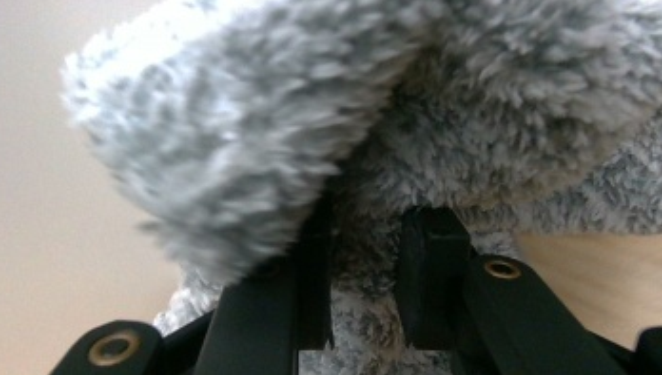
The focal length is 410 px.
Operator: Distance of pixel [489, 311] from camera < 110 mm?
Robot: yes
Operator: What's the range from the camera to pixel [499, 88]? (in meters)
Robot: It's roughly 0.07 m from the lens.
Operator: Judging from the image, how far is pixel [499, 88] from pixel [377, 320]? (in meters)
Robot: roughly 0.06 m
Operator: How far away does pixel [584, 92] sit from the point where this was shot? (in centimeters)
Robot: Roughly 7 cm.
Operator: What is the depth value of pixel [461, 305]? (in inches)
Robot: Maybe 3 in.
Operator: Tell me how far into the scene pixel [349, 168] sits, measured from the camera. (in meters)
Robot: It's about 0.09 m away.
